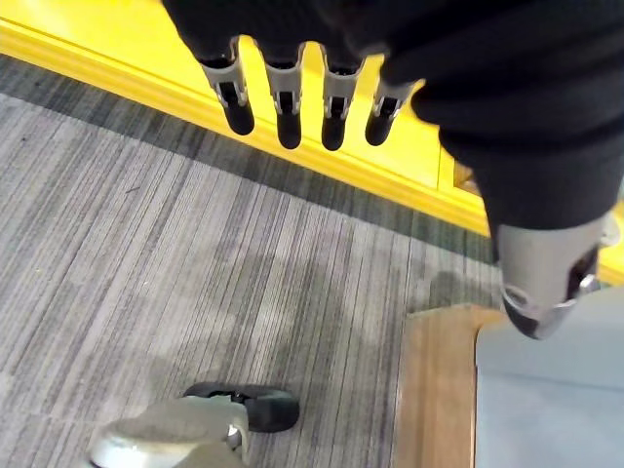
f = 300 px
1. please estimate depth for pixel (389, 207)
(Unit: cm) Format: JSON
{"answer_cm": 71.7}
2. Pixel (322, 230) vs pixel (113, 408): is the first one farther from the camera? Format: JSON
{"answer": true}
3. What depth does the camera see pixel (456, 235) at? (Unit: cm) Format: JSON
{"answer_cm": 74.7}
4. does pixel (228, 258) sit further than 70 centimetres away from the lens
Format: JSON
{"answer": false}
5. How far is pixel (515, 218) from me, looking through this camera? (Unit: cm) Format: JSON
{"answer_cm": 6.9}
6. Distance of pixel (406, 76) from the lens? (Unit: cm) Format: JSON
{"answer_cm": 5.5}
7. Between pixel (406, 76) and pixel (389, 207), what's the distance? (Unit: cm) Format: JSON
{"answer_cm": 68.3}
